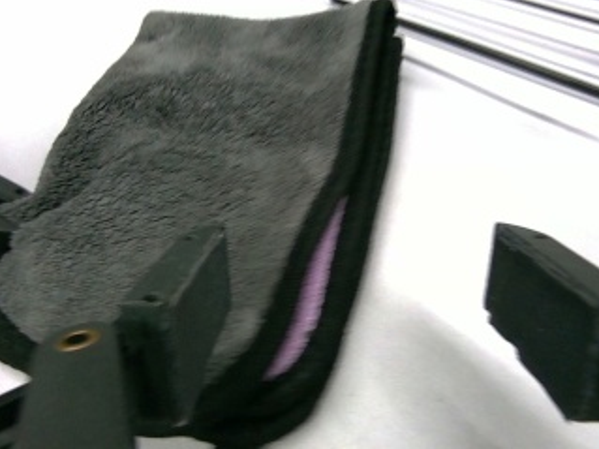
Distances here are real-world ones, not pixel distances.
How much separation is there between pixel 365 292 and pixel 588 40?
0.184 meters

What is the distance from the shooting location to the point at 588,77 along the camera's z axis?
186mm

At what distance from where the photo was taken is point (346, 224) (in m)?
0.149

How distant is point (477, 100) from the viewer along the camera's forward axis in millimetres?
192

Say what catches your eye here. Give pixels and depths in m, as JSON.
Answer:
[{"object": "thin lilac strip", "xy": [312, 280], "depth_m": 0.134}]

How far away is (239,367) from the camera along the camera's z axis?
105 millimetres

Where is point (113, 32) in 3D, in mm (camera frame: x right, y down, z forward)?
(-138, -143, 311)

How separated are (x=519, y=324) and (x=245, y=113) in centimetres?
14.3

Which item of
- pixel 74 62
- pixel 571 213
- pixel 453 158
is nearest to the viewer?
pixel 571 213

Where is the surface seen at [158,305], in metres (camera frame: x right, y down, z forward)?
(-0.022, 0.013, 0.067)

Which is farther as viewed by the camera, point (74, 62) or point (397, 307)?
point (74, 62)

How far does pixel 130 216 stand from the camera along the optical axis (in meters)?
0.163

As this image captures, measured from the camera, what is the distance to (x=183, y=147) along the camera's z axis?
18.0cm

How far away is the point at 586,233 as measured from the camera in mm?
140

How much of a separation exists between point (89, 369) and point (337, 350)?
0.281 ft

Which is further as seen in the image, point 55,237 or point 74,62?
point 74,62

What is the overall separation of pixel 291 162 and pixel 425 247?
6.2 cm

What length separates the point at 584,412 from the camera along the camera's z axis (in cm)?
6.8
